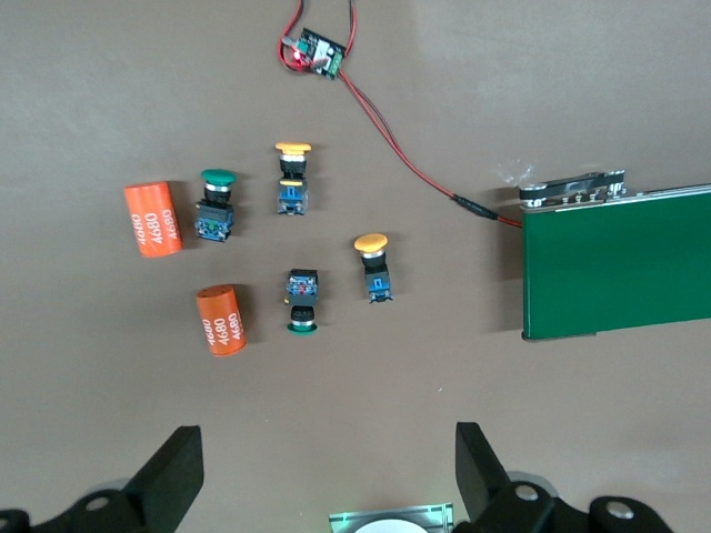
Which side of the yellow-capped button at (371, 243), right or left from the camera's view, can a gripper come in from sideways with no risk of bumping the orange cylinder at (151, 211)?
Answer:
Right.
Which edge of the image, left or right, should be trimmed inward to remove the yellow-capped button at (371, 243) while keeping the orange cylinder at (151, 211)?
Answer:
Right.
